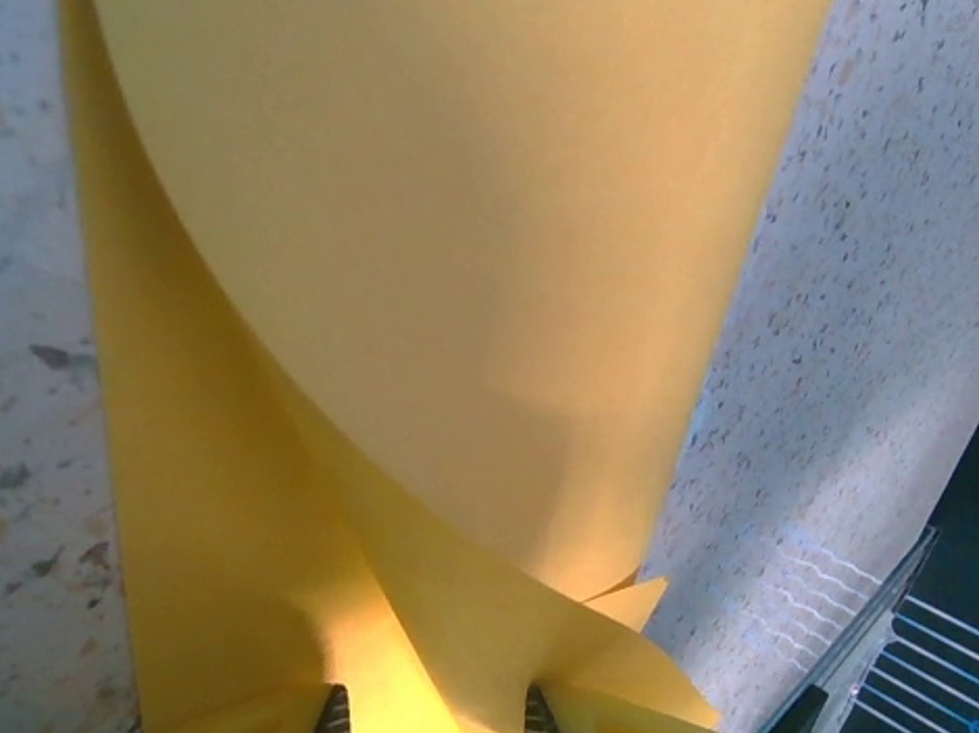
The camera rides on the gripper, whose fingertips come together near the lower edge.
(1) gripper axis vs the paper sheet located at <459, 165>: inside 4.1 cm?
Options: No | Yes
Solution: No
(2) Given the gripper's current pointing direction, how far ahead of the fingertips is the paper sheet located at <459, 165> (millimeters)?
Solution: 9 mm.
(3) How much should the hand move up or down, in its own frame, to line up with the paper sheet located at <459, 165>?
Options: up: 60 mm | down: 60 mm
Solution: up: 60 mm
